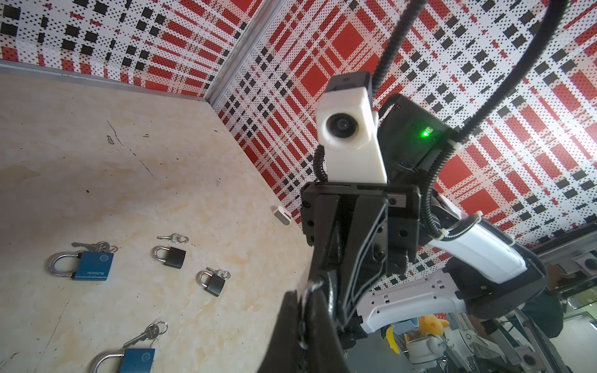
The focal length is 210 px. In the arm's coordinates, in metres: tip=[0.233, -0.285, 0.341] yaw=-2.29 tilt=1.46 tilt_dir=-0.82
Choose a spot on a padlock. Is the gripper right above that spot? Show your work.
Padlock: pixel (94, 263)
Spot straight below the gripper: below the picture
Error right in the picture ≈ -0.109 m
Error up in the picture ≈ 0.141 m
Picture right, in the arm's axes = (cos(yaw), sin(yaw)) = (cos(-2.29), sin(-2.29)) = (-0.659, -0.752)
Picture up, in the arm's axes = (-sin(yaw), cos(yaw)) = (0.752, -0.659)
Move = error right × picture right + error up × picture up = -0.109 × (-0.659, -0.752) + 0.141 × (0.752, -0.659) = (0.178, -0.011) m
New position = tip + move = (0.233, -0.285) + (0.178, -0.011) = (0.411, -0.296) m
Length of the move = √(0.178² + (-0.011)²) = 0.178 m
Lined up (within 0.02 m)? 0.178 ≥ 0.02, so no
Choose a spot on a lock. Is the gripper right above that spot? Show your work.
Lock: pixel (214, 286)
Spot straight below the gripper: below the picture
Error right in the picture ≈ 0.071 m
Error up in the picture ≈ 0.180 m
Picture right, in the arm's axes = (cos(yaw), sin(yaw)) = (cos(-2.29), sin(-2.29)) = (-0.659, -0.752)
Picture up, in the arm's axes = (-sin(yaw), cos(yaw)) = (0.752, -0.659)
Move = error right × picture right + error up × picture up = 0.071 × (-0.659, -0.752) + 0.180 × (0.752, -0.659) = (0.089, -0.172) m
New position = tip + move = (0.233, -0.285) + (0.089, -0.172) = (0.322, -0.457) m
Length of the move = √(0.089² + (-0.172)²) = 0.194 m
Lined up (within 0.02 m)? 0.194 ≥ 0.02, so no
